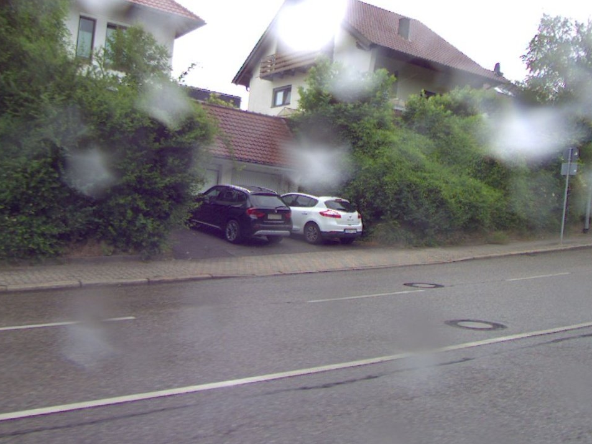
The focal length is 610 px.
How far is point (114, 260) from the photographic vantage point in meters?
13.0

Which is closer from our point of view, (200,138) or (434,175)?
(200,138)

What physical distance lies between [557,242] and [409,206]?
22.1ft

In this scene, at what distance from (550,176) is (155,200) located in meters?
18.3

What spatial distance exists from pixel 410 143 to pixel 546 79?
658 inches

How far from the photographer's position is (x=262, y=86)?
4221 centimetres

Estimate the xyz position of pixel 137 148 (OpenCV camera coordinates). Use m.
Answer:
(-3.43, -1.50, 12.83)

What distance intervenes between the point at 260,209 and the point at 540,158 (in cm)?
1456

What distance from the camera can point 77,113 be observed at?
1213 centimetres

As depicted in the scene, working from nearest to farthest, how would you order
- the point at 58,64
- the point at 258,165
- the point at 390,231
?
the point at 58,64, the point at 390,231, the point at 258,165

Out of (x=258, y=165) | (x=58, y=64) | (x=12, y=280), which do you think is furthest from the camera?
(x=258, y=165)

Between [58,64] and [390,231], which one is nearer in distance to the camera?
[58,64]

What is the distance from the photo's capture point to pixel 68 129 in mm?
11887

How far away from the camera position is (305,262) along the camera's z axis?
1514 centimetres

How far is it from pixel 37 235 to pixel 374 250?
9504 millimetres

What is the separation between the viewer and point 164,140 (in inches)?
518

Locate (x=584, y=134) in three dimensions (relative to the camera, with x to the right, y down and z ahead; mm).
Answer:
(12962, -3860, 29721)

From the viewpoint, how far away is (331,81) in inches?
903

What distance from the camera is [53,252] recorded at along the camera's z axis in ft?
41.0

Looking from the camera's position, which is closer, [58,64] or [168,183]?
[58,64]

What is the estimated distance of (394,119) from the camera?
2654 cm

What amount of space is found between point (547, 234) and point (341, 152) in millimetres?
9948

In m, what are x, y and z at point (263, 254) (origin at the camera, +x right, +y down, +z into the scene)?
(-0.87, 0.81, 15.81)
